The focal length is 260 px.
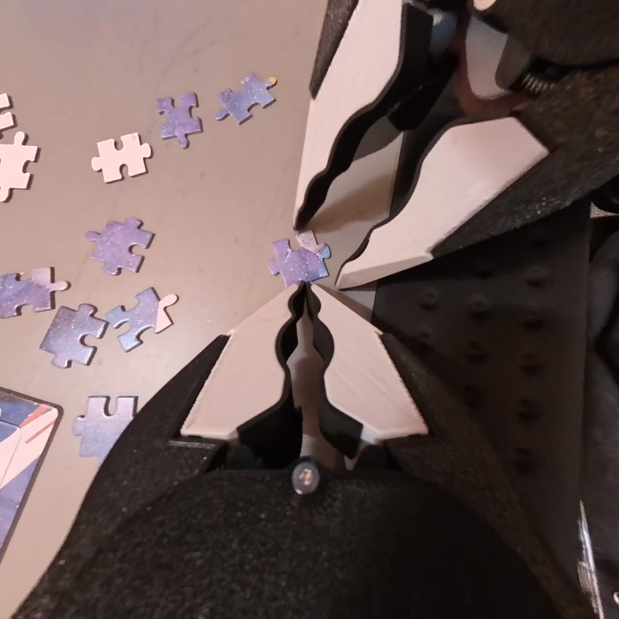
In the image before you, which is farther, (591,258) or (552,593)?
(591,258)

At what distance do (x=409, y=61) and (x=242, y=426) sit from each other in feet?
0.385

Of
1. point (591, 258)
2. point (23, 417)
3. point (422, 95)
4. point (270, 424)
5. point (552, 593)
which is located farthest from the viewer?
point (591, 258)

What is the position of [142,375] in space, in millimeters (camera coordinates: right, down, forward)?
(-96, 38, 150)

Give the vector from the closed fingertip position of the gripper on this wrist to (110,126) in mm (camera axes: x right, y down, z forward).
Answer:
(-136, -110, 24)

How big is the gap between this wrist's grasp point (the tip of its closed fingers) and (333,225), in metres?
0.043

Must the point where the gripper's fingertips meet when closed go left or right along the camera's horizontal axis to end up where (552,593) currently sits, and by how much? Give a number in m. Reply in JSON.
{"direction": "right", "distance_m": 0.038}

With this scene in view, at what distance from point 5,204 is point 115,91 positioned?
0.105m

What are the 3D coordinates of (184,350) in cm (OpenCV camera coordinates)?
(-7.3, 2.4, 15.2)

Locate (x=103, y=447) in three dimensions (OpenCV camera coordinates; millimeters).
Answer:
(-113, 76, 142)

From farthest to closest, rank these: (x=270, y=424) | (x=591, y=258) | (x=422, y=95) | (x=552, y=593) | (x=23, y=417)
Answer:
1. (x=591, y=258)
2. (x=23, y=417)
3. (x=422, y=95)
4. (x=270, y=424)
5. (x=552, y=593)

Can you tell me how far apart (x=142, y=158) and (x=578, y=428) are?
282 millimetres

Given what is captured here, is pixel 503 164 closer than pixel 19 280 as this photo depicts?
Yes

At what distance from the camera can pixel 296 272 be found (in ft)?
0.521

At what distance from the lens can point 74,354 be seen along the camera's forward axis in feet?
0.496

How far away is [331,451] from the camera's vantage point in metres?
0.141

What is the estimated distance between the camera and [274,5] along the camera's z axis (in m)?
0.193

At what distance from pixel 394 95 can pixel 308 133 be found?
3.9 cm

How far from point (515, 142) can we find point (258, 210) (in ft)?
0.434

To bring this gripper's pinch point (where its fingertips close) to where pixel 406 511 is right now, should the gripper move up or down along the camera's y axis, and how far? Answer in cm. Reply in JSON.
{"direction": "down", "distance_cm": 5.1}

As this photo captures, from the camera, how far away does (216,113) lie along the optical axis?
17.7 cm

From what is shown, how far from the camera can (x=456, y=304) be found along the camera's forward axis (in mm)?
132

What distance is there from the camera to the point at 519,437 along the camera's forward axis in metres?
0.117

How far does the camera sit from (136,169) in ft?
0.558

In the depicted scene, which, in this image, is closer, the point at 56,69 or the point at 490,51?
the point at 490,51

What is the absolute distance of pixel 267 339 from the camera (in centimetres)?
9.3

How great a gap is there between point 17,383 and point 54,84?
204 mm
